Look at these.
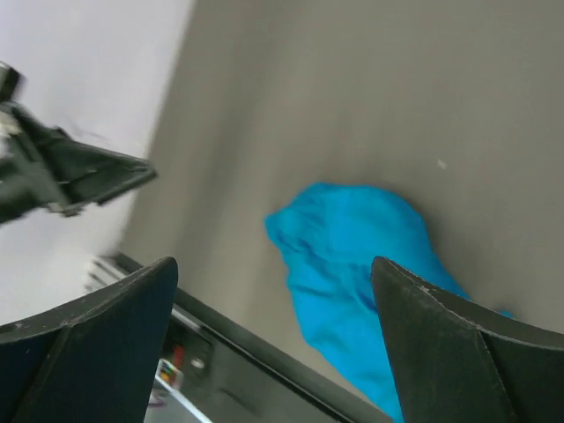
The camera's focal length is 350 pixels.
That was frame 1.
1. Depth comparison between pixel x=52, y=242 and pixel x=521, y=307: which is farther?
pixel x=52, y=242
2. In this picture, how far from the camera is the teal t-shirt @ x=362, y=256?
roughly 396 mm
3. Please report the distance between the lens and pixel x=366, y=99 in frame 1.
roughly 479 mm
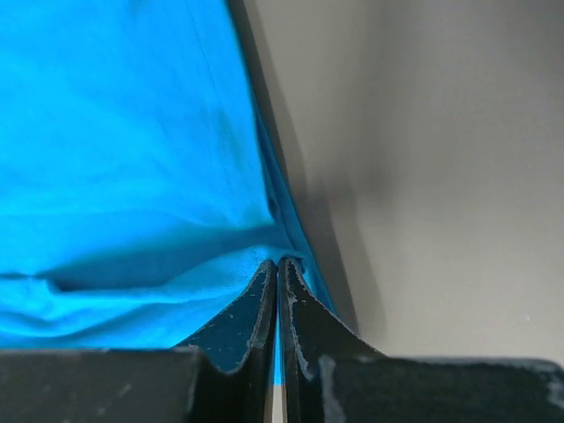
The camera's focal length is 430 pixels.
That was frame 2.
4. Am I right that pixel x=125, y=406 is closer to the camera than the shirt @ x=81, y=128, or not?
yes
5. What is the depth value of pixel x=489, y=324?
roughly 171 mm
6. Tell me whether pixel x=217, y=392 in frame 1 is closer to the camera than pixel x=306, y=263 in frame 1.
no
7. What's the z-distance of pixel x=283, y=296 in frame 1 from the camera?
roughly 504 mm
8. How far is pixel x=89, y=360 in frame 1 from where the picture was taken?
roughly 79 mm
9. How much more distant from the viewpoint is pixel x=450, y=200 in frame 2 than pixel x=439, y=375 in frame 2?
roughly 119 mm
